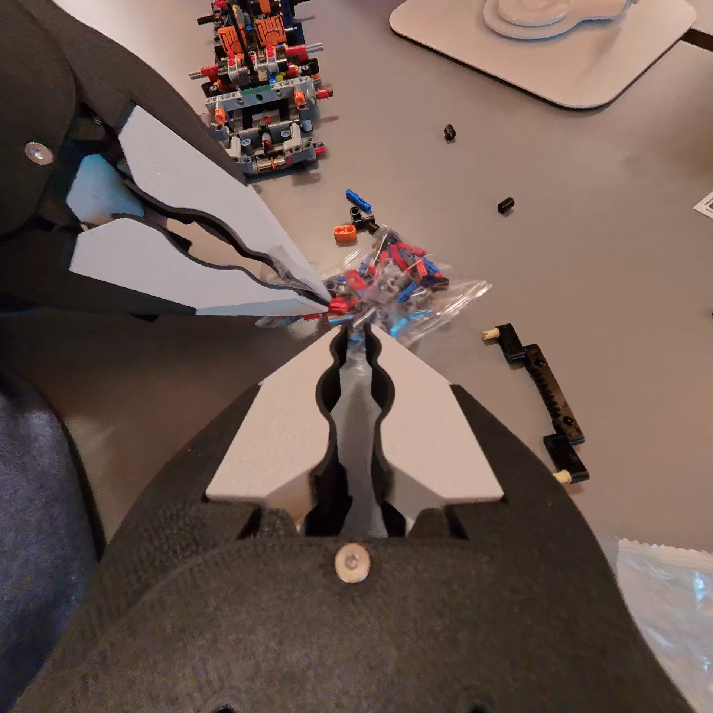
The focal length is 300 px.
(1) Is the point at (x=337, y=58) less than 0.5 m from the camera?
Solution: Yes.
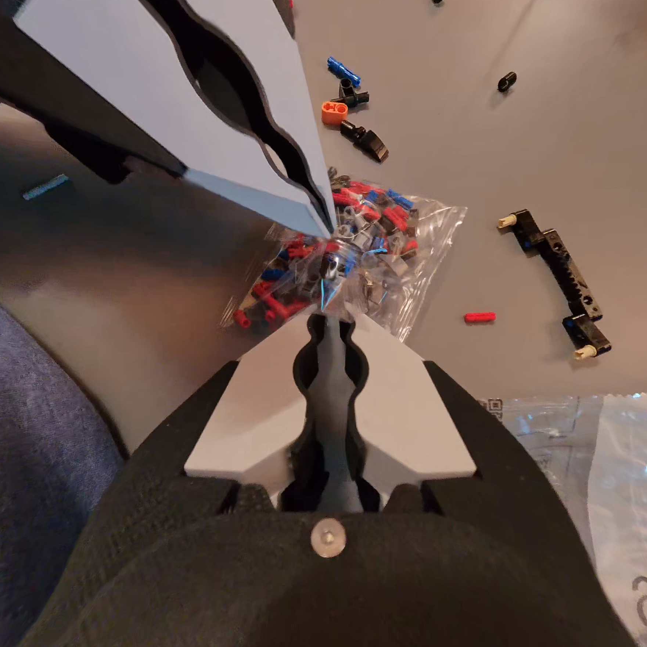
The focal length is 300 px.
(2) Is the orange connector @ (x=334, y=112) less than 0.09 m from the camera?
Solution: No.
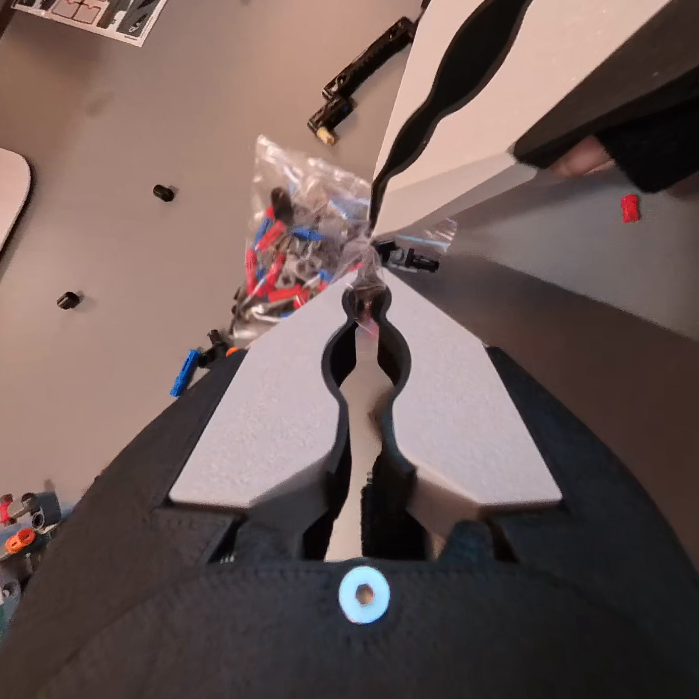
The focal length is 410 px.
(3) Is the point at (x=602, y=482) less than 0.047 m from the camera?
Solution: No.
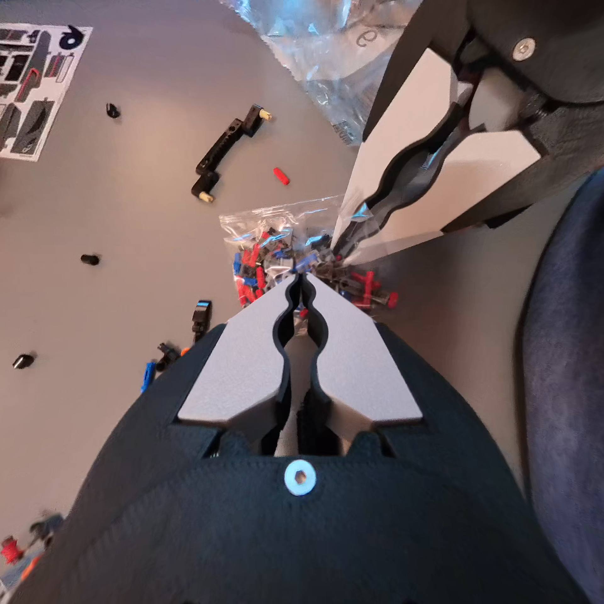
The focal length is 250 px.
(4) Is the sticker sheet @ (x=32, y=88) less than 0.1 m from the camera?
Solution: No.
